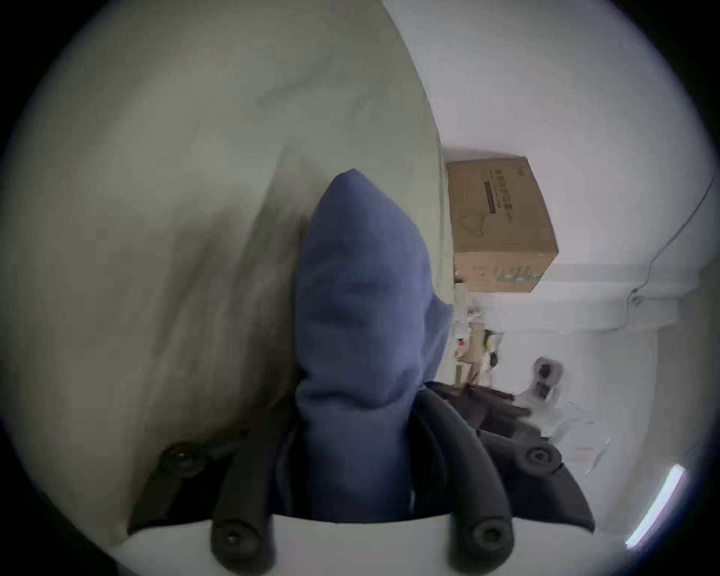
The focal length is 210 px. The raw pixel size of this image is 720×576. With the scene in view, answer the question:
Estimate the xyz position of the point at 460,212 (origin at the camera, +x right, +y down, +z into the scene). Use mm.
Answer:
(462, -355, 878)

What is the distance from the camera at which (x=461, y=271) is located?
0.97 m

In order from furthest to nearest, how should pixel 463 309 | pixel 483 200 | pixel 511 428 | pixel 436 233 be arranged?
pixel 463 309
pixel 483 200
pixel 436 233
pixel 511 428

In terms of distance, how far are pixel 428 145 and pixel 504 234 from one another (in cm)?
60.2

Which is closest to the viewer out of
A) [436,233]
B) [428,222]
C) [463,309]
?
[428,222]

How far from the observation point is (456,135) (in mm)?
829

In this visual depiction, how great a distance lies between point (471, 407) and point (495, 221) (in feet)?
3.01

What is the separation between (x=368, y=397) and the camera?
0.07m

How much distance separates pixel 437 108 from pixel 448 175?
36.9 cm

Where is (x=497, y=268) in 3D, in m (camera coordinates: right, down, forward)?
(0.638, -0.097, 0.863)

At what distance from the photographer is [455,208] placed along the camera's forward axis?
895 mm

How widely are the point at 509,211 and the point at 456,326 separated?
590 millimetres

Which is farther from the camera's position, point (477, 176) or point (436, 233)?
point (477, 176)

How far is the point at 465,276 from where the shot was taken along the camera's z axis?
1.02m

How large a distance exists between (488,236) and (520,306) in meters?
1.70

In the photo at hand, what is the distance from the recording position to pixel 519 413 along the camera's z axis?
0.12m

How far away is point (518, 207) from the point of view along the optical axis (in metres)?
0.76

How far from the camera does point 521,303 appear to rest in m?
1.91

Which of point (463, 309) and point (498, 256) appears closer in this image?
point (498, 256)

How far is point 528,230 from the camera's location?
2.327 ft

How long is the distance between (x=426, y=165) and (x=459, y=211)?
66.7 cm

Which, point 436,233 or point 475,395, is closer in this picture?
point 475,395

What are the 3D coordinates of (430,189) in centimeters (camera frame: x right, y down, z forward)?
(12.7, -18.0, 34.6)
